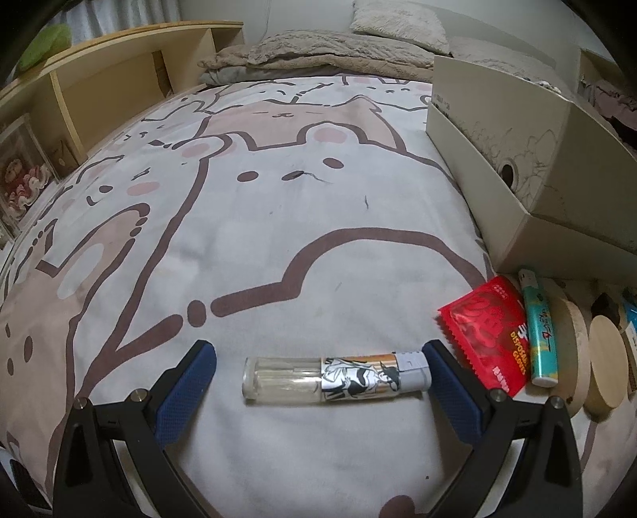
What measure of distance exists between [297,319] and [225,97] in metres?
0.618

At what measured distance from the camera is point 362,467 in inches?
2.74

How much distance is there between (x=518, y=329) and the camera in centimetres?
9.7

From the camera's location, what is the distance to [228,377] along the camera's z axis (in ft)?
0.308

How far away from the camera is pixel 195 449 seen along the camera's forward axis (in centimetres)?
7.2

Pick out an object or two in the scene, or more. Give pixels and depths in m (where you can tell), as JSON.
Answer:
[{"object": "bed sheet", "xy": [279, 223], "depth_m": 0.158}, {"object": "clear lighter", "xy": [337, 377]}, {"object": "teal lighter", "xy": [540, 331]}, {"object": "cardboard box", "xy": [518, 159]}, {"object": "red packet", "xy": [486, 335], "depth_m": 0.100}]

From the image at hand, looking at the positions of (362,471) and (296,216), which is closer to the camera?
(362,471)

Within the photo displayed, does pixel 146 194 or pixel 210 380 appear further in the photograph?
pixel 146 194

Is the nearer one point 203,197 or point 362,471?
point 362,471

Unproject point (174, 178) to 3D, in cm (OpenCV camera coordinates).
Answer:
(-14.9, -9.9, 21.2)

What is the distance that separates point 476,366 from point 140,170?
38.0 cm

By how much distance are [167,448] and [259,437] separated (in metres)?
0.044

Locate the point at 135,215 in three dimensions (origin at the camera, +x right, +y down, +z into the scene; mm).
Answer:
(-164, -52, 173)

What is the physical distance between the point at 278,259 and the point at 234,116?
360 millimetres

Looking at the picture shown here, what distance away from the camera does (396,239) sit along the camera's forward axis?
14.7 cm

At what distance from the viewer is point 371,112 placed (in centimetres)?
32.4

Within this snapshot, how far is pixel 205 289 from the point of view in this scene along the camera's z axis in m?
0.124

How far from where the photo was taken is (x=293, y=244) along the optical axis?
5.71 inches
